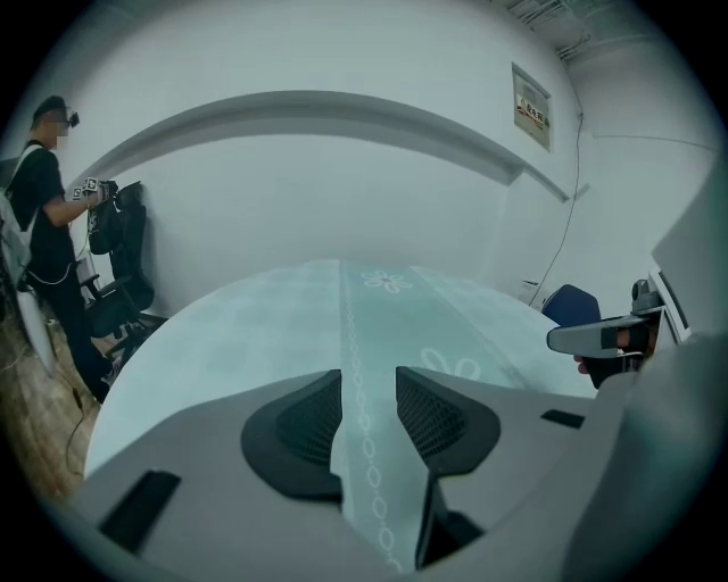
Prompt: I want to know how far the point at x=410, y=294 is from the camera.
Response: about 42.5 centimeters

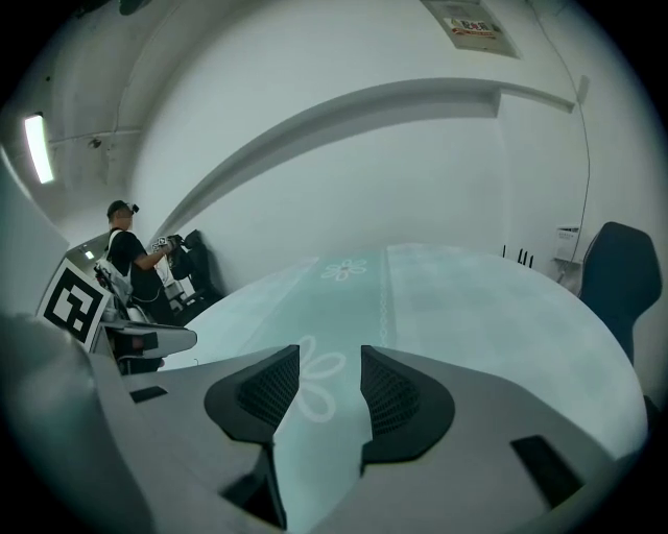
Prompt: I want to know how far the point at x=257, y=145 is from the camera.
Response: about 78.1 centimeters

